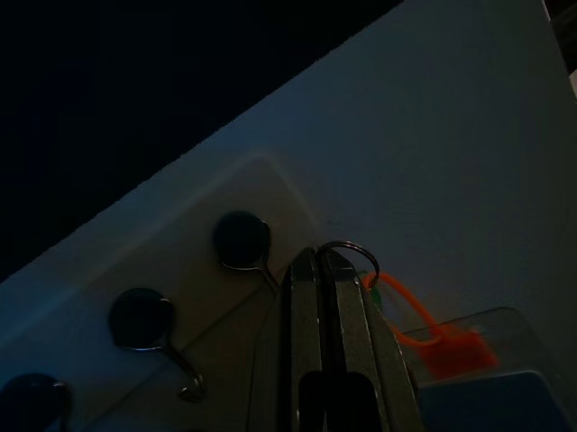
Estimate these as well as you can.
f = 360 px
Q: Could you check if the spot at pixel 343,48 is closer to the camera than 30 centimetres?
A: yes
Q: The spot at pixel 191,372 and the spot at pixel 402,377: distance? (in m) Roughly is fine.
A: They're about 0.08 metres apart.
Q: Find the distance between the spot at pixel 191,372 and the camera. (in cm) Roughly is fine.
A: I'd say 12 centimetres.
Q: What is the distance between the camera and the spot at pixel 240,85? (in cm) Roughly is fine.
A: The spot at pixel 240,85 sits about 12 centimetres away.
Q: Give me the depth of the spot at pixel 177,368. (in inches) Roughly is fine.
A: Approximately 5 inches.
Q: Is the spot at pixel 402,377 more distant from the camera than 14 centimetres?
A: no
